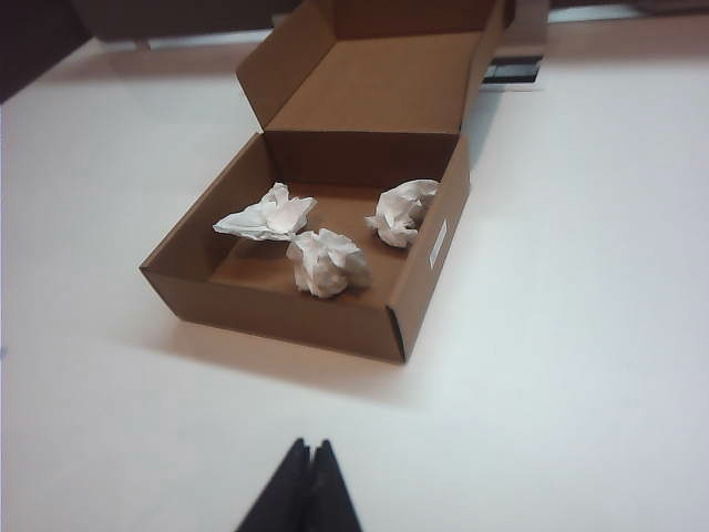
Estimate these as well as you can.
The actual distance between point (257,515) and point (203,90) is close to 72 cm.
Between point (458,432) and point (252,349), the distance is 16 cm.
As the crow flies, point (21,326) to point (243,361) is 24 cm.
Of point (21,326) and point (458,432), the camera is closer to point (458,432).
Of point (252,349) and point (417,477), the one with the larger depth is point (252,349).
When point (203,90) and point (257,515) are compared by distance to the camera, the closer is point (257,515).
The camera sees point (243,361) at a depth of 37 cm.
